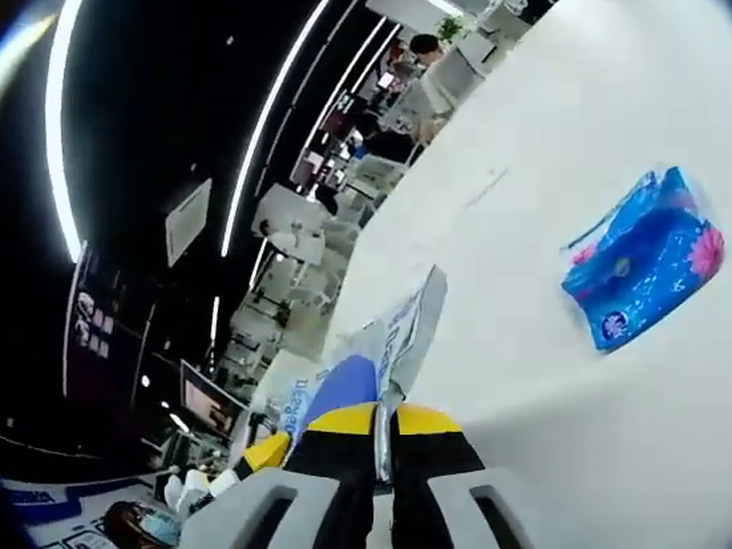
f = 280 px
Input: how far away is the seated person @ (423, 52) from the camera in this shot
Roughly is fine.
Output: The depth is 59 inches.
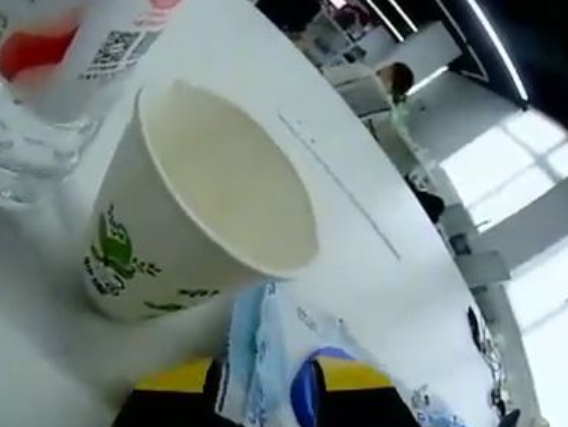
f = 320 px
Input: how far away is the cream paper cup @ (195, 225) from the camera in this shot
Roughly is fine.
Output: The depth is 3 inches.
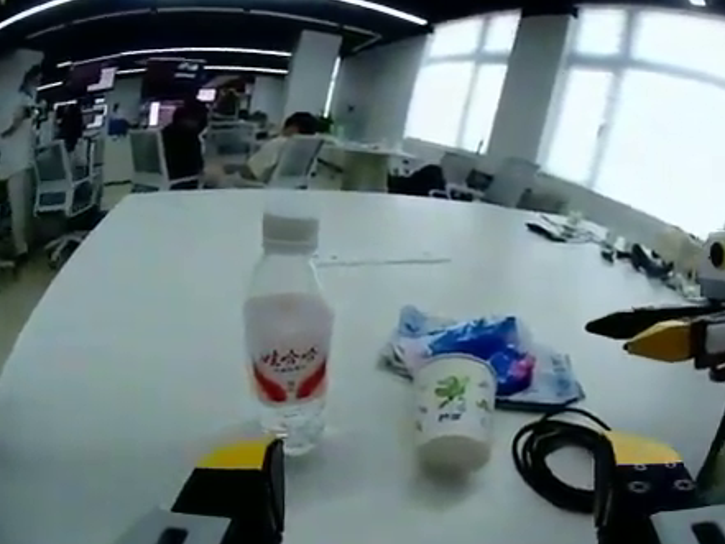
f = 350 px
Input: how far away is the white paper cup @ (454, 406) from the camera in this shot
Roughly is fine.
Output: The depth is 9 inches.
